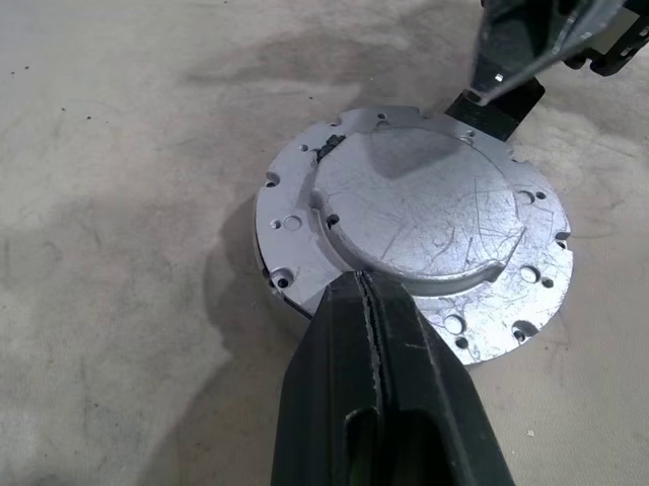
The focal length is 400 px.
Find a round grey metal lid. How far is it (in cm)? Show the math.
Position in the image: (398, 192)
Edge pixels: (266, 181), (570, 274)
Span in pixels = √((570 - 266)² + (274 - 181)²) = 318 px
Actual span ≈ 8.9 cm
Depth = focal length · actual span / span in pixels = 400 · 8.9 / 318 = 11.2 cm
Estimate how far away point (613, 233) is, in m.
0.14
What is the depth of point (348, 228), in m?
0.11
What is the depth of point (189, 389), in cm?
10.9
